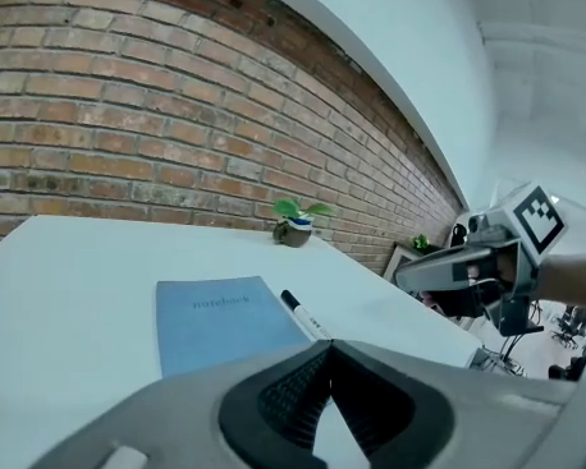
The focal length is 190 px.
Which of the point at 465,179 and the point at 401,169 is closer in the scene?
the point at 401,169

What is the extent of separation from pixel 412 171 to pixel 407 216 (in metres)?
0.346

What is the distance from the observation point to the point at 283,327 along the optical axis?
22.0cm

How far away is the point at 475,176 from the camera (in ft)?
5.346

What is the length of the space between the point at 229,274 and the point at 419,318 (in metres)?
0.371

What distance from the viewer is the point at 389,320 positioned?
0.294m

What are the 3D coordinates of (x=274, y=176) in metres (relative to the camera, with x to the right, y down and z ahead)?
(-0.066, -0.197, 0.660)

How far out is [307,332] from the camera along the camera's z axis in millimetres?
229

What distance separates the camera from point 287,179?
688 millimetres

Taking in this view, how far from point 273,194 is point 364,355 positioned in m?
0.648

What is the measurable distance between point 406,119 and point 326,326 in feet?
3.790

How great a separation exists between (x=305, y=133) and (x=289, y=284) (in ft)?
1.801

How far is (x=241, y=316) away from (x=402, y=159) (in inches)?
46.34

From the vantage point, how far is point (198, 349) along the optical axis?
0.163m

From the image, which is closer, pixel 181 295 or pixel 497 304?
pixel 497 304

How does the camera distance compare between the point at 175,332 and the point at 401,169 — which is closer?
the point at 175,332

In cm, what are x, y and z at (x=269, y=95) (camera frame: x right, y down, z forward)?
(-8.7, -43.1, 54.0)

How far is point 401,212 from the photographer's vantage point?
3.952 feet

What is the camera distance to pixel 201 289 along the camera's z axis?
0.813 ft

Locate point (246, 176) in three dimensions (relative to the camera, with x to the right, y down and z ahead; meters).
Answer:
(-0.150, -0.182, 0.611)

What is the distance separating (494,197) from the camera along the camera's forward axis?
1856 mm

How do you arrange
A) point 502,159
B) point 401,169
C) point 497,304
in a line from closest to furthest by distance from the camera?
point 497,304 → point 401,169 → point 502,159

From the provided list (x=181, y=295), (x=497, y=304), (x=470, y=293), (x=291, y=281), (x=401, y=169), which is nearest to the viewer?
(x=497, y=304)
